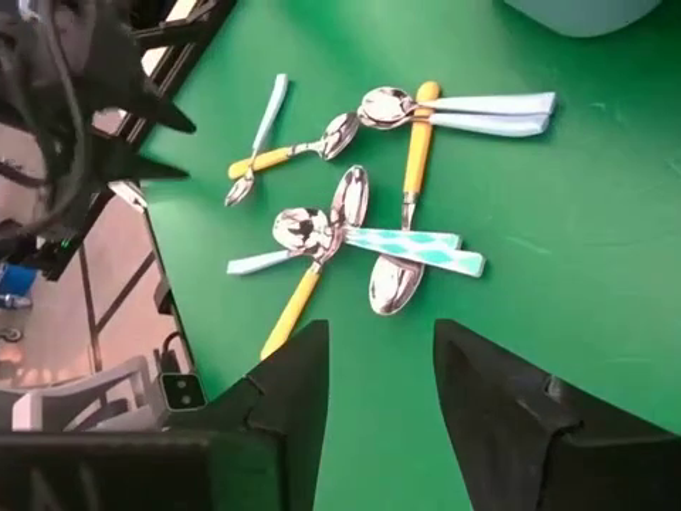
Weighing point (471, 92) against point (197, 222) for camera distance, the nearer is point (471, 92).
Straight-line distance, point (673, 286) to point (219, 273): 39.5 centimeters.
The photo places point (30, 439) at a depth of 3.4 centimeters.
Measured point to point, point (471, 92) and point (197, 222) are 34.2 centimeters apart.
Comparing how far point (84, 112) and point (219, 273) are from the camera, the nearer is point (84, 112).
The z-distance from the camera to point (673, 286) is 23.9 centimeters.
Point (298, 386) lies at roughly 7.0 centimeters from the camera.
